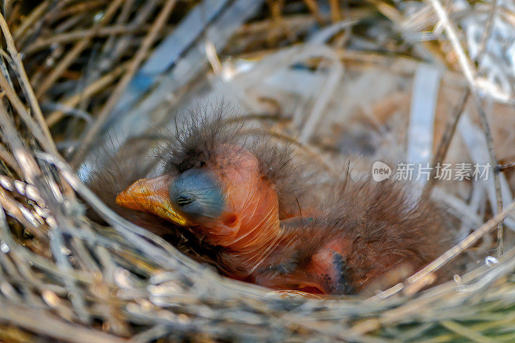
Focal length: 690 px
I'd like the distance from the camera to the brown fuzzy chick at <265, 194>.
Somewhere near 108mm.
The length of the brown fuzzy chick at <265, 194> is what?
Somewhere around 55mm.
